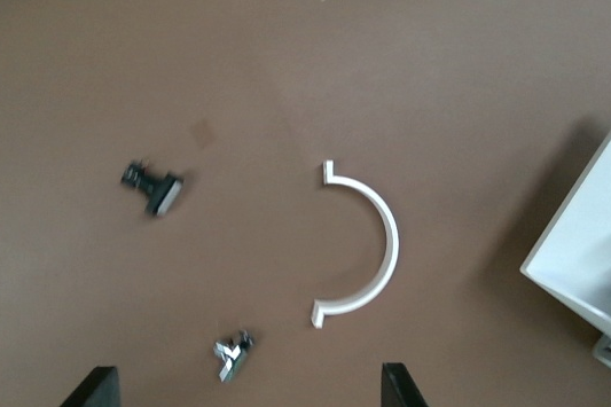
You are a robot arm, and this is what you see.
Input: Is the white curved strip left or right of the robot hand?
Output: right
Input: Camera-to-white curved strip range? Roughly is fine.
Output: 53 cm
